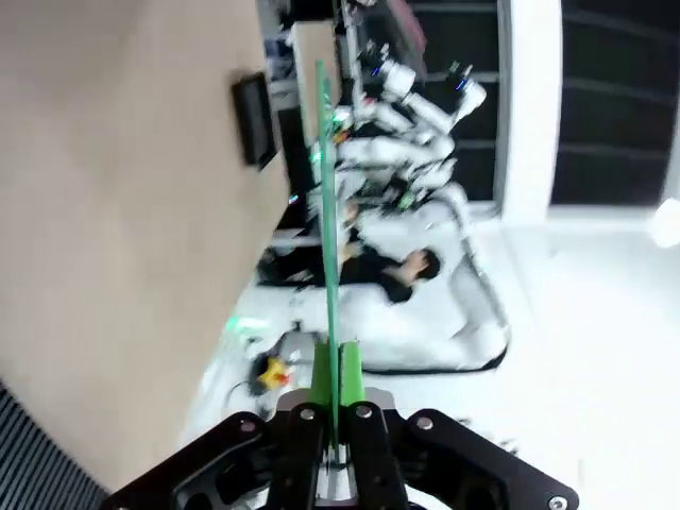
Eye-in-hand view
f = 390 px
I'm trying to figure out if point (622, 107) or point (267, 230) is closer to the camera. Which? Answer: point (267, 230)
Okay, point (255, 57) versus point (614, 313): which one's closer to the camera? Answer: point (255, 57)
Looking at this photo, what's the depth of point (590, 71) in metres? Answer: 3.71 metres
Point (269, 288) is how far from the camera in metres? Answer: 1.03 metres
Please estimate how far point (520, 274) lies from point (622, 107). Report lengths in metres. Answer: 2.82 metres
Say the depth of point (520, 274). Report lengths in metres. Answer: 4.07 metres
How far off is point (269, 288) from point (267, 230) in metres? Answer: 0.23 metres
